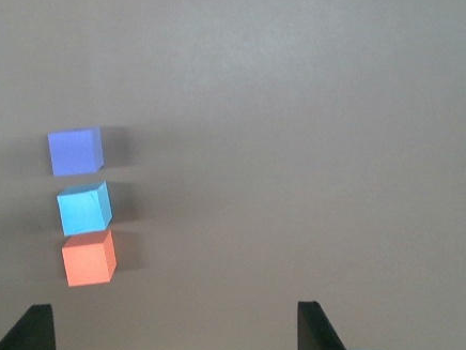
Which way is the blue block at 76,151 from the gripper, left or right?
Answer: left
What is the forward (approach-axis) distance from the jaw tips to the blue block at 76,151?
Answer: 41.6 centimeters
